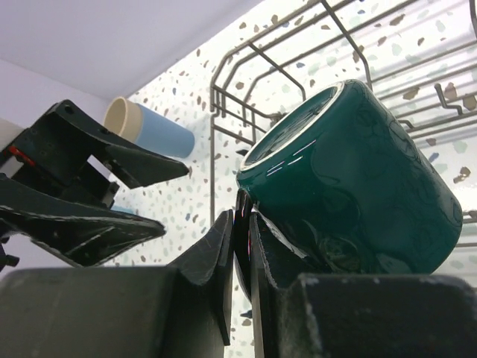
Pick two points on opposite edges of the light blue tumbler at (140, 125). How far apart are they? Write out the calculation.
Actual span ≈ 17.1 cm
Edges: (108, 109), (192, 151)
Span in pixels = √((192 - 108)² + (151 - 109)²) = 94 px
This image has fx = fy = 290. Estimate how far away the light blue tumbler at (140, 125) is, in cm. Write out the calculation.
Distance from the camera = focal length × actual span / span in pixels = 290 × 17.1 / 94 = 52.8 cm
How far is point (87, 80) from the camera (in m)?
0.802
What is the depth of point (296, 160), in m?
0.118
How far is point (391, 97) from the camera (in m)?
0.369
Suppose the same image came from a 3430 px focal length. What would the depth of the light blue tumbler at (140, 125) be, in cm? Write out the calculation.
Distance from the camera = focal length × actual span / span in pixels = 3430 × 17.1 / 94 = 624.0 cm
